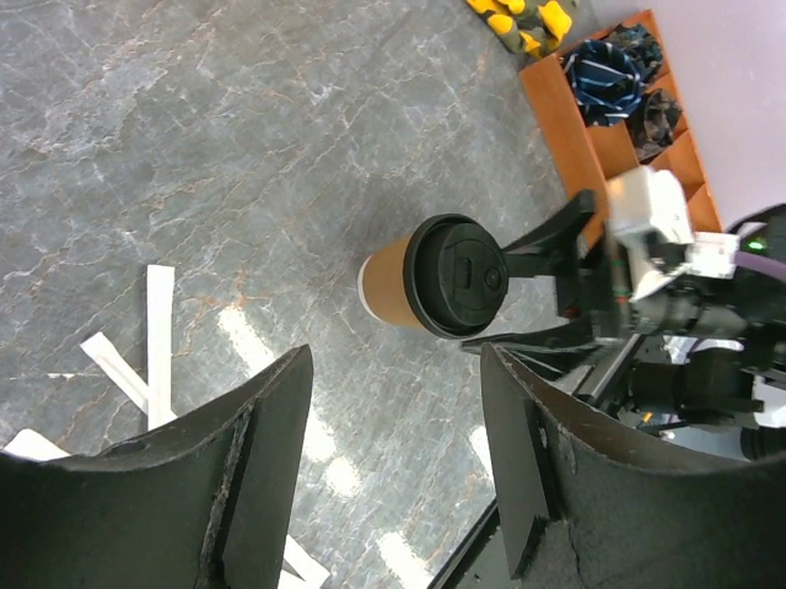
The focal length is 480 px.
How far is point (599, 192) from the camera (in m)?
0.552
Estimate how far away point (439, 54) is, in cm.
47.4
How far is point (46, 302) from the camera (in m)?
0.276
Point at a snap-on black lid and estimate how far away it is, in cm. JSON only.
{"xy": [459, 275], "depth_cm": 32.9}
